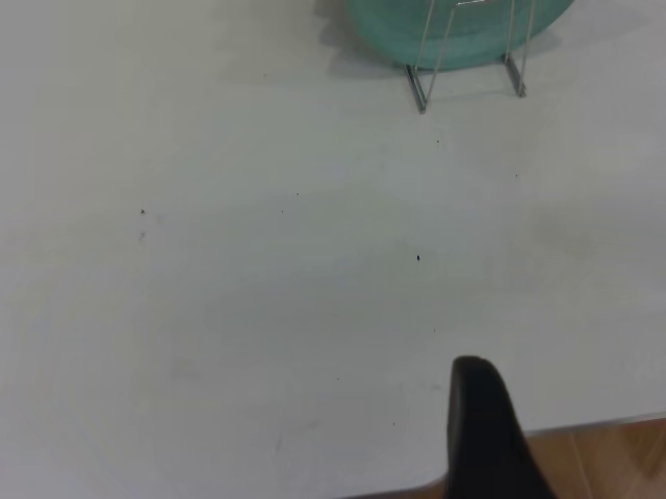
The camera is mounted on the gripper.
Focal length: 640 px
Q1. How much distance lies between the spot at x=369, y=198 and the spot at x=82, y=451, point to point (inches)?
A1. About 8.7 inches

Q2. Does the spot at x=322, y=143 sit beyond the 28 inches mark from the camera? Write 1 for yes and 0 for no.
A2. 0

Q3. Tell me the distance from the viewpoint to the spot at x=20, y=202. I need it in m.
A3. About 0.424 meters

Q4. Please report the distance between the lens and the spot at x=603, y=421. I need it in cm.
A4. About 32.8 centimeters

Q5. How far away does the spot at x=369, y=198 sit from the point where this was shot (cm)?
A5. About 40.7 centimeters

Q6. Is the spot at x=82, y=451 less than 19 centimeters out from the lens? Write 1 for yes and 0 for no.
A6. 0

